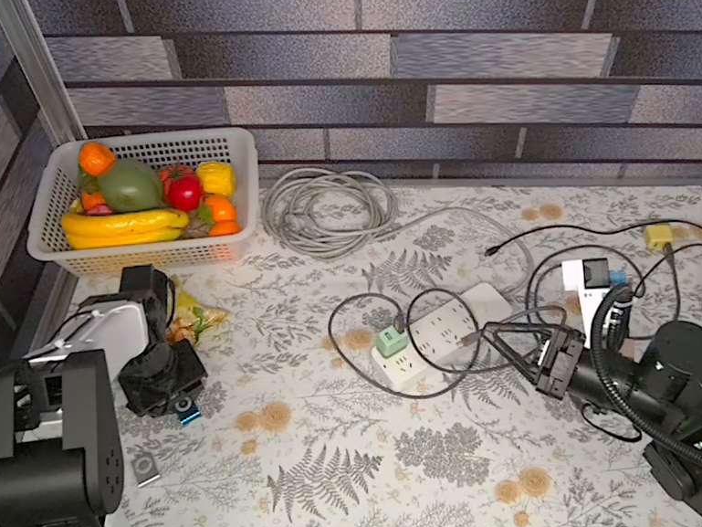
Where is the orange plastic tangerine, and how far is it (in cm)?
(98, 158), 110.7 cm
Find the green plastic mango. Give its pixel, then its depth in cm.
(129, 185), 110.1 cm
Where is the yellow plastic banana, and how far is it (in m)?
(89, 229), 1.074 m
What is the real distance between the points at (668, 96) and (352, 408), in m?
0.755
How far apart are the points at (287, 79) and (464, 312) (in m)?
0.485
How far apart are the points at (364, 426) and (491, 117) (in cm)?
57.9
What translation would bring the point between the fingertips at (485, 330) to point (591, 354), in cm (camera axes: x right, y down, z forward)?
9.8, 1.8, -5.3
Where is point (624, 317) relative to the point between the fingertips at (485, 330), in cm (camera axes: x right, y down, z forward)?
14.2, -1.7, -2.6
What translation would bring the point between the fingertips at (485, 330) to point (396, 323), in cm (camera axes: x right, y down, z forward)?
-9.0, 1.9, 21.8
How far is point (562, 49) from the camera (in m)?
1.069
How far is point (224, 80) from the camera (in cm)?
110.8
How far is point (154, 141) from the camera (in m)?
1.170
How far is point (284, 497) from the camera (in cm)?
87.5
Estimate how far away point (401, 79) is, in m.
1.110
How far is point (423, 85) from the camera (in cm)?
112.3
